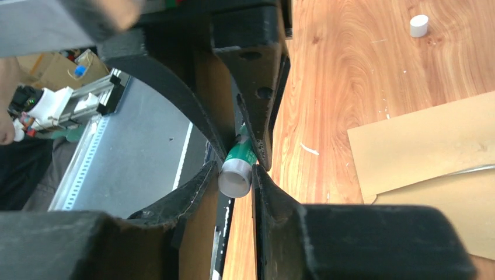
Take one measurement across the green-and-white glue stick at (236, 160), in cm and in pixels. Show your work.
Real size ≈ 1.6 cm
Endpoints: (226, 158), (252, 164)
Size in pixels = √((252 - 226)² + (164 - 158)²) = 27 px
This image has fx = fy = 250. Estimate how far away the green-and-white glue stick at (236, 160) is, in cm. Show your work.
Distance from the camera = focal length · real size / size in pixels = 250 · 1.6 / 27 = 14.8 cm
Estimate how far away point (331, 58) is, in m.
0.402
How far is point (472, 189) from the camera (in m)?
0.239
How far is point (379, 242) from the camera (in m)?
0.031
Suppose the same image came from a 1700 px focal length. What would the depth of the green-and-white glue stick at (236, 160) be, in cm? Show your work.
Distance from the camera = focal length · real size / size in pixels = 1700 · 1.6 / 27 = 100.7 cm
